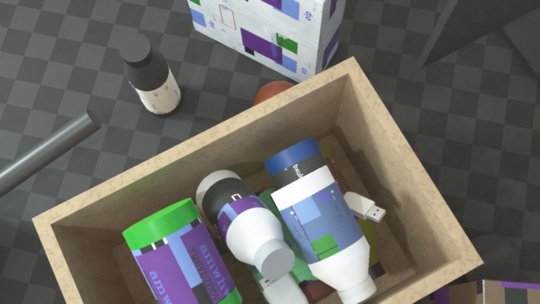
- Estimate the distance between the camera and the bottle at (244, 224).
A: 12 inches
B: 18 inches
- B: 18 inches
- Estimate the distance between the camera and the USB stick at (363, 207).
A: 13 inches
B: 19 inches
- B: 19 inches
- From this vantage point, how far off is the spot at (334, 23)?
A: 89 inches
B: 45 inches
C: 12 inches
D: 23 inches
- D: 23 inches
- How far does the spot at (352, 180) lie from the point of view of this shot?
A: 25 inches
B: 12 inches
- A: 25 inches
- From the camera, how far is the spot at (238, 38)?
A: 26 inches
B: 54 inches
C: 12 inches
D: 116 inches
- A: 26 inches
- Please tell me the depth of the spot at (119, 181) as seen from the camera.
A: 9 inches
B: 4 inches
C: 18 inches
D: 2 inches
- C: 18 inches
